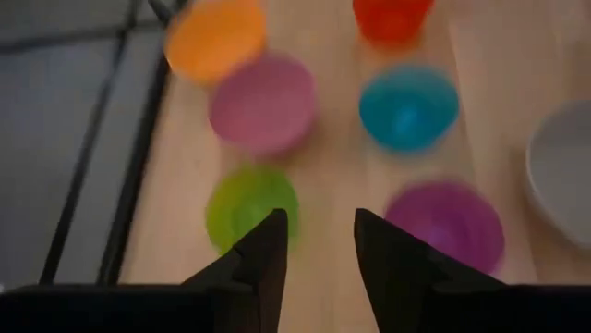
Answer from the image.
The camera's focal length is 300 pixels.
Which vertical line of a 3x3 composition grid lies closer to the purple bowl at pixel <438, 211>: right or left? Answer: right
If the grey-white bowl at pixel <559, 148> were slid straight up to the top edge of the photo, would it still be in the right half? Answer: yes
